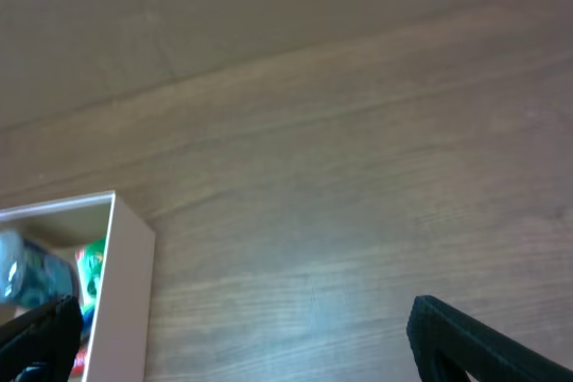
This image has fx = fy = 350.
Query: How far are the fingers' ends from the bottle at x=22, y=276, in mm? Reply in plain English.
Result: Around 336 mm, I'd say.
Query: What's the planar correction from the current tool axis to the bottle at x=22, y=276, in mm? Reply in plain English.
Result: Go 221 mm left and 152 mm down.
